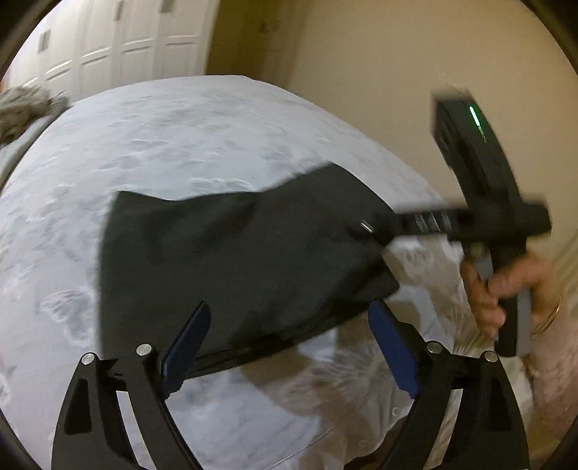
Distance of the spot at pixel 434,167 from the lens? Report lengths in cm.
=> The camera is 143.1 cm from the spot at pixel 434,167.
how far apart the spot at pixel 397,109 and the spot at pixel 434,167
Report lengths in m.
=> The distance is about 0.596 m.
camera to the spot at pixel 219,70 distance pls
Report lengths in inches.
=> Approximately 119.6 in.
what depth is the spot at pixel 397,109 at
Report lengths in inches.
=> That's 59.2 in.
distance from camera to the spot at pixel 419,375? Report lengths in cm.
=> Its depth is about 5.8 cm.
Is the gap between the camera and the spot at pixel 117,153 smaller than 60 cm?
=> yes
